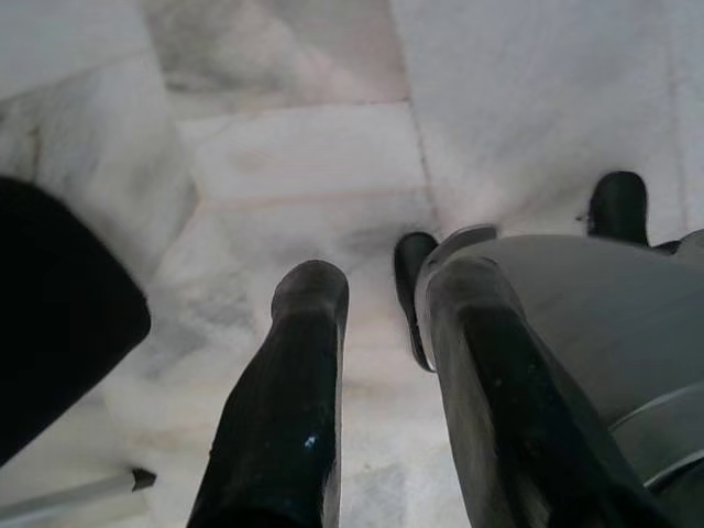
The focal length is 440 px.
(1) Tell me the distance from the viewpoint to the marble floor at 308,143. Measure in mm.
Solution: 571
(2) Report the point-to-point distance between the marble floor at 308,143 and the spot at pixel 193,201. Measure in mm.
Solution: 177
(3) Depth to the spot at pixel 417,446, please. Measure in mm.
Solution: 630
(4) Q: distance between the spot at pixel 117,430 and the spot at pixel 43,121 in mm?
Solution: 455
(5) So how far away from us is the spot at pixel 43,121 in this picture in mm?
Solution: 597
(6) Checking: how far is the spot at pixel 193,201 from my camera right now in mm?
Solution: 599
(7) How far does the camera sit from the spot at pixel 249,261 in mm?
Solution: 607
